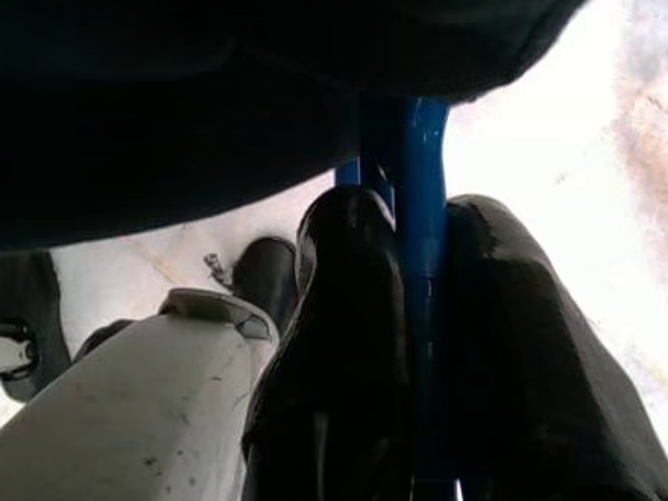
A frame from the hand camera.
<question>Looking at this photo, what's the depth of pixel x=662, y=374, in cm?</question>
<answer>63.5 cm</answer>
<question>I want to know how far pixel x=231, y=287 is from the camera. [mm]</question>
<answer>646 mm</answer>
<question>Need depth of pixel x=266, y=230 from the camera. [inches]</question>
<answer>25.0 in</answer>
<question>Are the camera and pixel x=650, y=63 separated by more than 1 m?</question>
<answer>No</answer>
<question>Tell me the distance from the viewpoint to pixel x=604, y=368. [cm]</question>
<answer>6.2 cm</answer>
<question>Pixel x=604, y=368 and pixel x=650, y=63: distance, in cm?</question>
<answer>63.3 cm</answer>
